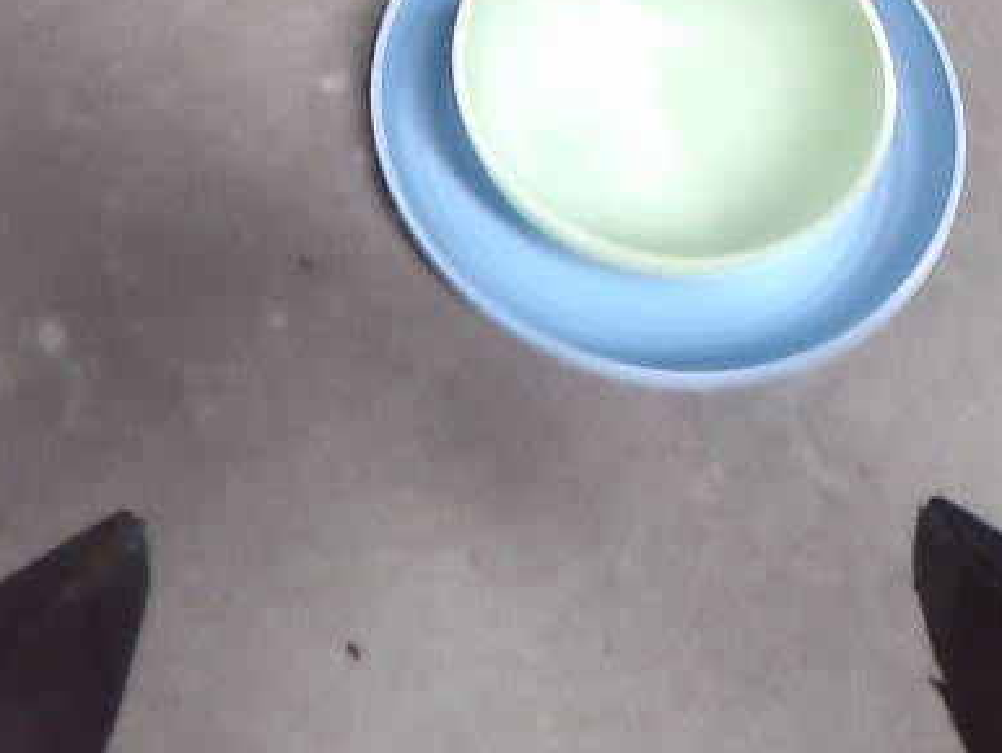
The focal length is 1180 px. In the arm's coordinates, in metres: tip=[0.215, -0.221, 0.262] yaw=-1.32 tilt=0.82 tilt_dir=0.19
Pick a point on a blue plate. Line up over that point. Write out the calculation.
Blue plate: at (904, 242)
Going straight down, the gripper lands at: (493, 730)
Error right in the picture ≈ 0.133 m
Error up in the picture ≈ 0.148 m
Picture right, in the arm's axes = (cos(yaw), sin(yaw)) = (cos(-1.32), sin(-1.32)) = (0.248, -0.969)
Picture up, in the arm's axes = (-sin(yaw), cos(yaw)) = (0.969, 0.248)
Move = error right * picture right + error up * picture up = 0.133 * (0.248, -0.969) + 0.148 * (0.969, 0.248) = (0.176, -0.092) m
Goal = tip + move = (0.215, -0.221) + (0.176, -0.092) = (0.391, -0.313) m
Length of the move = sqrt(0.176^2 + (-0.092)^2) = 0.199 m
Lined up to begin with (within 0.02 m)? 0.199 >= 0.02, so no
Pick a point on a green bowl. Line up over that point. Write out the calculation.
Green bowl: at (676, 68)
Going straight down, the gripper lands at: (493, 730)
Error right in the picture ≈ 0.062 m
Error up in the picture ≈ 0.218 m
Picture right, in the arm's axes = (cos(yaw), sin(yaw)) = (cos(-1.32), sin(-1.32)) = (0.248, -0.969)
Picture up, in the arm's axes = (-sin(yaw), cos(yaw)) = (0.969, 0.248)
Move = error right * picture right + error up * picture up = 0.062 * (0.248, -0.969) + 0.218 * (0.969, 0.248) = (0.227, -0.006) m
Goal = tip + move = (0.215, -0.221) + (0.227, -0.006) = (0.442, -0.227) m
Length of the move = sqrt(0.227^2 + (-0.006)^2) = 0.227 m
Lined up to begin with (within 0.02 m)? 0.227 >= 0.02, so no
